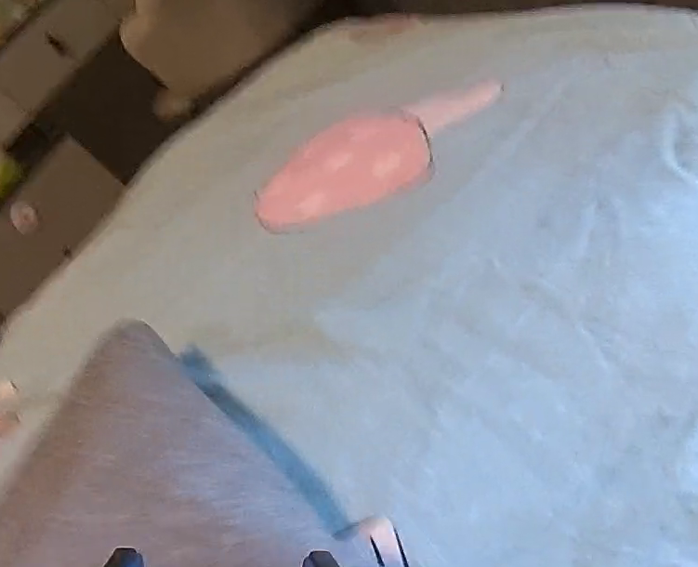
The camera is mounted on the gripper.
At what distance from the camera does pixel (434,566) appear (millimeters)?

174 mm

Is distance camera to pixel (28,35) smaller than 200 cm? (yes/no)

Yes

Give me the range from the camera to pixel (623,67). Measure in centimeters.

30.5 cm

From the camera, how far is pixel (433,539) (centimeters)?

18.1 cm

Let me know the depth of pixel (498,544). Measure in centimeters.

16.8 cm

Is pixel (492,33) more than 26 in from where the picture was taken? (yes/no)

No

